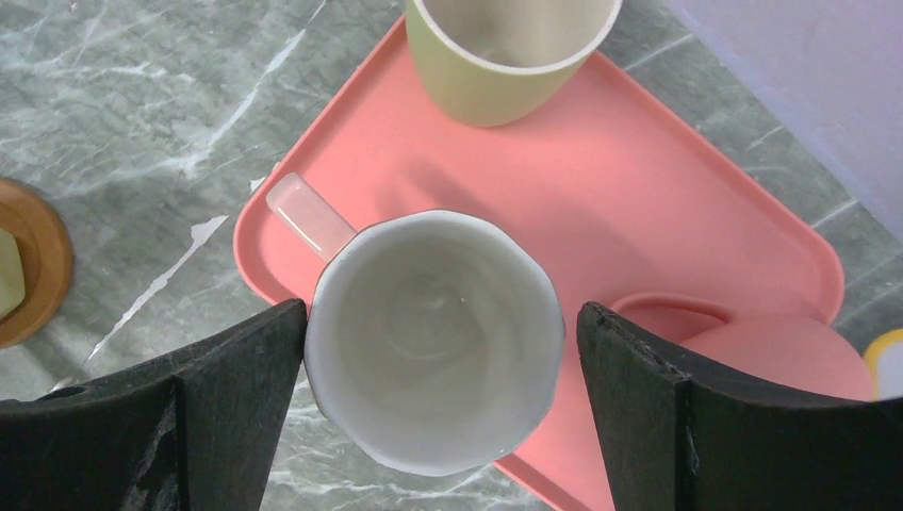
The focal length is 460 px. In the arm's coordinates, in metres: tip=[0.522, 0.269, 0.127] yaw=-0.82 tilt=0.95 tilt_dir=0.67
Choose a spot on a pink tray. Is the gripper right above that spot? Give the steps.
Pink tray: at (635, 212)
Going straight down, the gripper lands at: (438, 308)
Gap right in the image ≈ 0.121 m
Gap up in the image ≈ 0.051 m
Image right, in the arm's axes = (cos(yaw), sin(yaw)) = (cos(-0.82), sin(-0.82)) = (0.682, -0.731)
Image up, in the arm's axes = (-sin(yaw), cos(yaw)) = (0.731, 0.682)
Move = gap right * image right + gap up * image up = 0.121 * (0.682, -0.731) + 0.051 * (0.731, 0.682) = (0.120, -0.054) m
New position = tip + move = (0.522, 0.269) + (0.120, -0.054) = (0.642, 0.215) m
Length of the move = sqrt(0.120^2 + (-0.054)^2) = 0.132 m
Lined up (within 0.02 m)? 0.132 >= 0.02, so no
